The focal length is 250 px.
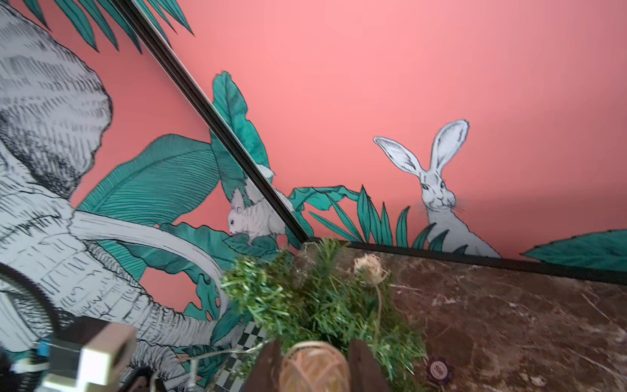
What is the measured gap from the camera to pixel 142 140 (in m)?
0.650

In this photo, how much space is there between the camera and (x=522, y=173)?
15.92 inches

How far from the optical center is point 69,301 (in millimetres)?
539

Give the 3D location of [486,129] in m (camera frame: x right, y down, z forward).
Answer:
(0.264, -0.093, 0.396)

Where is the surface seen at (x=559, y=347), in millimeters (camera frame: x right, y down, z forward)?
(355, 205, 360)

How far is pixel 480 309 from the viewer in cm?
45.2

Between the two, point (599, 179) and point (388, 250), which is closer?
point (599, 179)

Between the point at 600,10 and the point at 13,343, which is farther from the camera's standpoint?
the point at 13,343

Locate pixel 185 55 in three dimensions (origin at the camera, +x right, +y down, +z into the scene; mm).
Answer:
(-333, -340, 676)

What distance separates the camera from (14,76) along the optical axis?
20.11 inches

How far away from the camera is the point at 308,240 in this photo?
3.044ft

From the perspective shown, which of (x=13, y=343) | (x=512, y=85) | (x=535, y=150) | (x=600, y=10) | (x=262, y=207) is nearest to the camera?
(x=600, y=10)

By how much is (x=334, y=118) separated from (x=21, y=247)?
680 millimetres

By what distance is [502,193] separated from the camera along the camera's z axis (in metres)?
0.442

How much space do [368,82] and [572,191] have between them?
0.345 meters

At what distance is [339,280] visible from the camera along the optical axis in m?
0.266

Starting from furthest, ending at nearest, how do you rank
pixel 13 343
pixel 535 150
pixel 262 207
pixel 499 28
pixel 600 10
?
pixel 262 207 > pixel 13 343 > pixel 535 150 > pixel 499 28 > pixel 600 10

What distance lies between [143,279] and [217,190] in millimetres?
293

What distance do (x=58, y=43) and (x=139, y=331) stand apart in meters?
0.639

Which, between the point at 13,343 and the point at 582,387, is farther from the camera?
the point at 13,343

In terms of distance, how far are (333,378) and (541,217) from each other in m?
0.505

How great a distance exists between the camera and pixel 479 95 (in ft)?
1.223

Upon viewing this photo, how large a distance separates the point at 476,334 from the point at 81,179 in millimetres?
851
